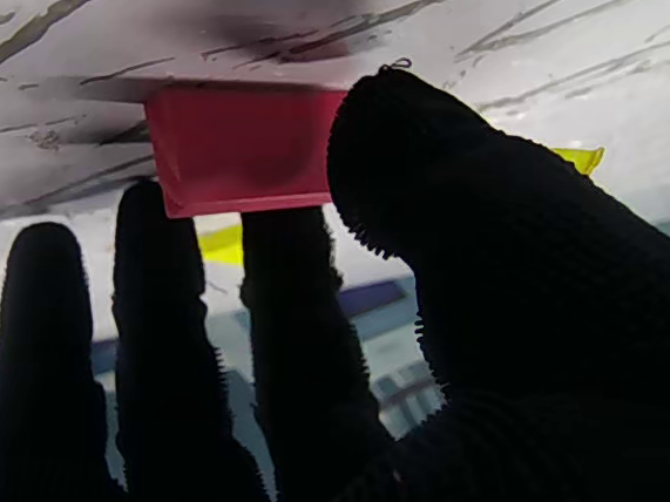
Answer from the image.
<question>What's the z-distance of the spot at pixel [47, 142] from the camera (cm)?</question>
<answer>10.4 cm, roughly.</answer>
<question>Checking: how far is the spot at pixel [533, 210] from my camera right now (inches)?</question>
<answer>Roughly 2.8 in from the viewpoint.</answer>
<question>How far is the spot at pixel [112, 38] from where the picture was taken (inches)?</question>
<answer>Around 3.1 in.</answer>
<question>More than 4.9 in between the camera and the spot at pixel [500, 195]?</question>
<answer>no</answer>
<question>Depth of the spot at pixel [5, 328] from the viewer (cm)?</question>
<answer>Approximately 11.5 cm.</answer>
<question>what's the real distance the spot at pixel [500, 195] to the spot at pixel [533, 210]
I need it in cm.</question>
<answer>0.4 cm</answer>
